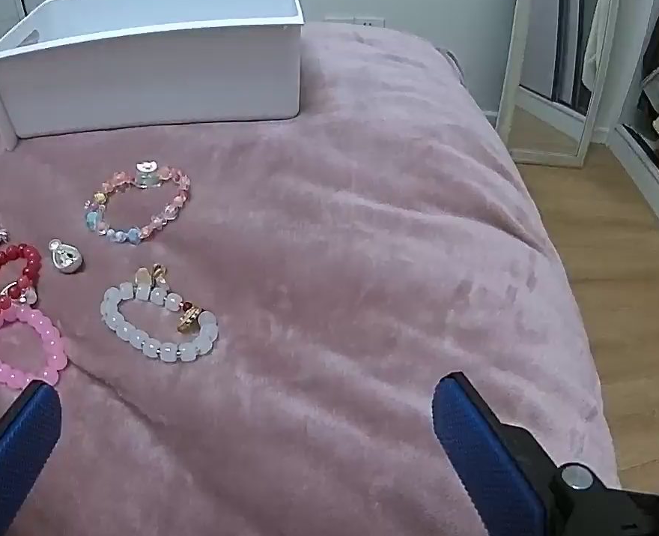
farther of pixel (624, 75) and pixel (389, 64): Pixel (624, 75)
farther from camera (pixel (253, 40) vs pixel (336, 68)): Pixel (336, 68)
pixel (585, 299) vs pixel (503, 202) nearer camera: Pixel (503, 202)
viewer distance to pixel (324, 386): 22.1cm
